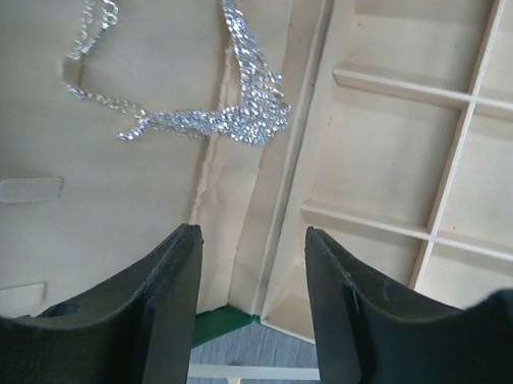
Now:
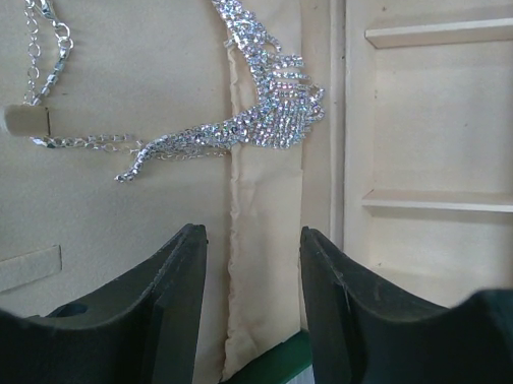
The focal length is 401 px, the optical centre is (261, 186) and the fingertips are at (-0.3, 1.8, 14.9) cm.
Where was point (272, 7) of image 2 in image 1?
[268, 31]
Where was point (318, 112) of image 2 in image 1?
[283, 123]
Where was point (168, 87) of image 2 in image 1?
[175, 73]
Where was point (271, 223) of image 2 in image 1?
[225, 206]
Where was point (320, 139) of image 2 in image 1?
[279, 146]
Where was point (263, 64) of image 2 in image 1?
[251, 74]
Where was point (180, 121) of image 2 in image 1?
[176, 102]
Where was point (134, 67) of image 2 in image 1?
[154, 50]
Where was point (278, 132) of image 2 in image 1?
[249, 132]
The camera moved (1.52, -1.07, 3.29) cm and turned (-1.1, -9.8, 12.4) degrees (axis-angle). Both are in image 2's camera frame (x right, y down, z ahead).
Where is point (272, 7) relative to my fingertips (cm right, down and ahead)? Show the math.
In image 1: (268, 31)
Lens distortion: small
With the camera's turn undone = (268, 31) rotated by (1.1, 9.8, -12.4) degrees = (302, 15)
Shift in x = 302 - 272 = 30 px
Pixels from centre = 302 - 261 = 41 px
Depth = (focal length · move right - pixels from centre · move ahead) / shift = (401 · 1.52 - 41 · 3.29) / 30 = (609.52 - 134.89) / 30 = 474.63 / 30 = 15.8 cm
Right of the camera = (x - centre x) · depth / focal length = (272 - 261) · 15.8 / 401 = 0.4 cm
Down from the camera = (y - centre y) · depth / focal length = (7 - 186) · 15.8 / 401 = -7.1 cm
From the fingertips = (right, down, depth) - fingertips = (0.4, -7.1, 15.8) - (-0.3, 1.8, 14.9) = (0.7, -8.9, 0.9) cm
Between the fingers? no
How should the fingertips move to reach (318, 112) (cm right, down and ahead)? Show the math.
In image 1: (283, 123)
Lens distortion: small
With the camera's turn undone = (283, 123) rotated by (1.1, 9.8, -12.4) degrees = (337, 103)
Shift in x = 337 - 318 = 19 px
Pixels from centre = 337 - 261 = 76 px
Depth = (focal length · move right - pixels from centre · move ahead) / shift = (401 · 1.52 - 76 · 3.29) / 19 = (609.52 - 250.04) / 19 = 359.48 / 19 = 18.9 cm
Right of the camera = (x - centre x) · depth / focal length = (318 - 261) · 18.9 / 401 = 2.7 cm
Down from the camera = (y - centre y) · depth / focal length = (112 - 186) · 18.9 / 401 = -3.5 cm
From the fingertips = (right, down, depth) - fingertips = (2.7, -3.5, 18.9) - (-0.3, 1.8, 14.9) = (3.0, -5.3, 4.0) cm
Between the fingers? no
